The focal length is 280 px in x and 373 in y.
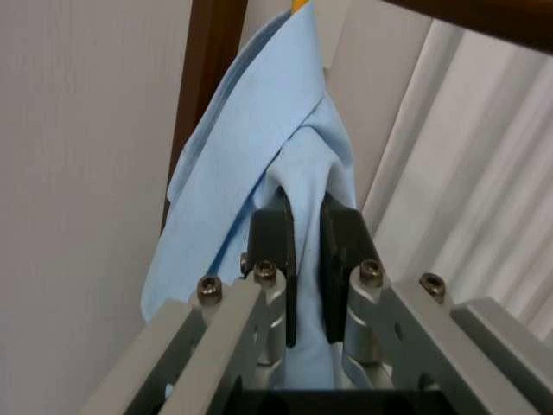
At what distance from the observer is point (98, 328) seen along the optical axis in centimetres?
43.2

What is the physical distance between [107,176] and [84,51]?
11.1cm

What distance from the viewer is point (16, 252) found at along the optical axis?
1.090 ft

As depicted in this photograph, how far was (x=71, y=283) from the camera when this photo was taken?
1.249 ft

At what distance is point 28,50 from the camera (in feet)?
0.927

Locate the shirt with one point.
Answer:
[259, 156]

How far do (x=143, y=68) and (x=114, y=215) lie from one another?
15.0 centimetres

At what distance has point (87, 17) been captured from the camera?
299 millimetres

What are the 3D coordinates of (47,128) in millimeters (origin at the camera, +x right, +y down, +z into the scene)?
(-252, -68, 309)

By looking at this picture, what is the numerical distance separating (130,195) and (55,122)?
0.338ft

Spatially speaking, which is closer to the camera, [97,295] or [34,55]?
[34,55]

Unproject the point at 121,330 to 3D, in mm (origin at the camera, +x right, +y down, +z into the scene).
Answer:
(-250, 148, 454)

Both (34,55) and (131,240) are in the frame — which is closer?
(34,55)

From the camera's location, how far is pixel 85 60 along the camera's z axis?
1.012 ft

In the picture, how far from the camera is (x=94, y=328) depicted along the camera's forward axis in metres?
0.429

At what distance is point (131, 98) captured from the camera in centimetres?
34.4

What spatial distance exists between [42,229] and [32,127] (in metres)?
0.094
